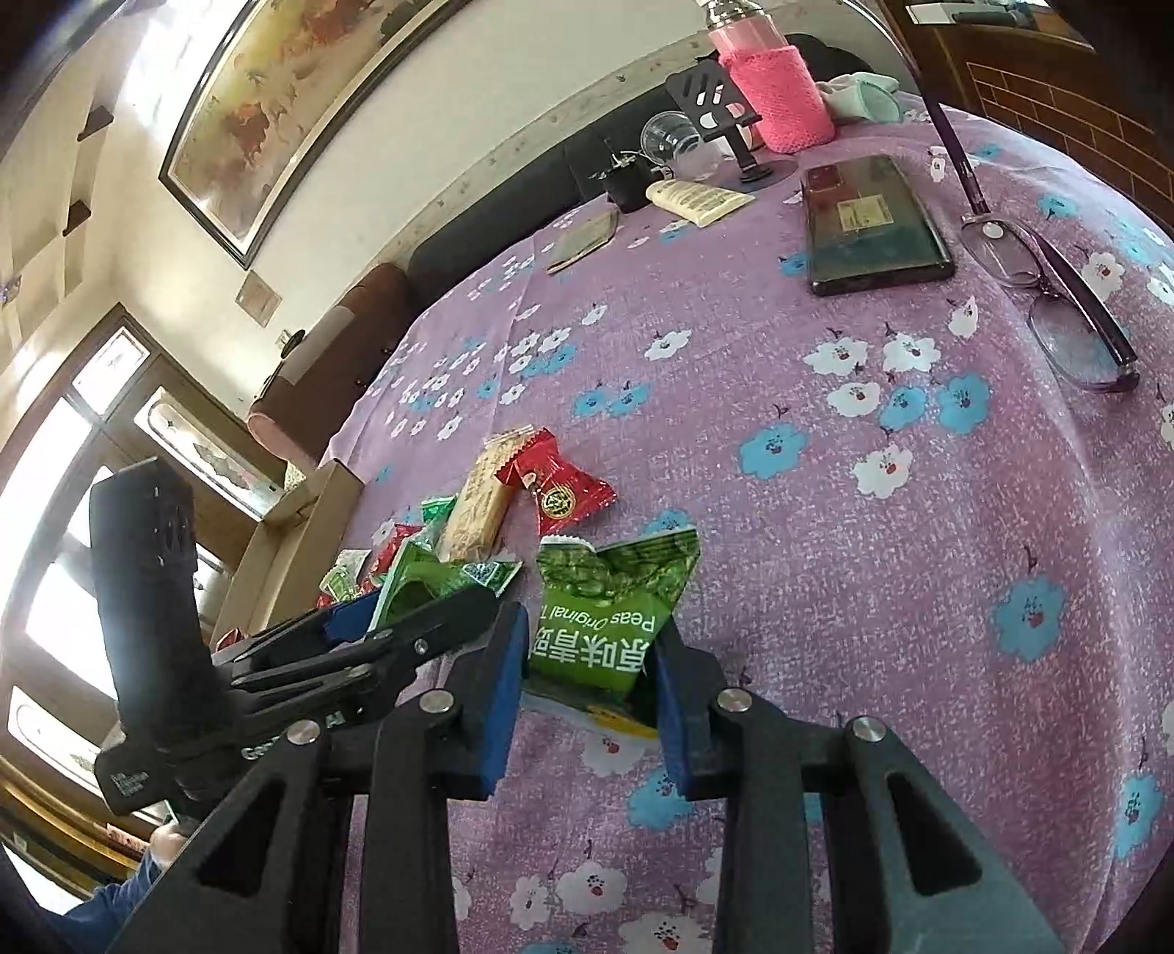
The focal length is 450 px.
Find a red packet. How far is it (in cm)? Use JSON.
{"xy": [564, 492], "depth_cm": 18.5}
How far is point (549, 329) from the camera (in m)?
0.333
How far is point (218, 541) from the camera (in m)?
2.366
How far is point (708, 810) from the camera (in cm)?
9.2
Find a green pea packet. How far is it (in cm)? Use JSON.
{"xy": [609, 601], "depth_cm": 10.9}
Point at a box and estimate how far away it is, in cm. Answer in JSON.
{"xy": [320, 511], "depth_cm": 34.2}
